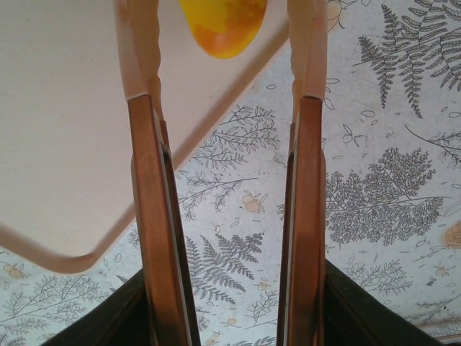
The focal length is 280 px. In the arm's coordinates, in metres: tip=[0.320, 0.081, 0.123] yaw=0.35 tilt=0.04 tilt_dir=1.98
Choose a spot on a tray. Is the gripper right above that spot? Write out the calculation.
Tray: pixel (66, 196)
Where the gripper would land: (235, 153)
Offset right in the picture ≈ -0.130 m
Offset up in the picture ≈ -0.032 m
Picture right, in the arm's axes = (cos(yaw), sin(yaw)) = (cos(0.35), sin(0.35)) = (0.939, 0.343)
Picture up, in the arm's axes = (-sin(yaw), cos(yaw)) = (-0.343, 0.939)
Move = offset right · picture right + offset up · picture up = -0.130 · (0.939, 0.343) + (-0.032) · (-0.343, 0.939) = (-0.111, -0.075) m
New position = tip + move = (0.320, 0.081) + (-0.111, -0.075) = (0.209, 0.006) m
Length of the move = √((-0.111)² + (-0.075)²) = 0.134 m
Lined up (within 0.02 m)? 0.134 ≥ 0.02, so no
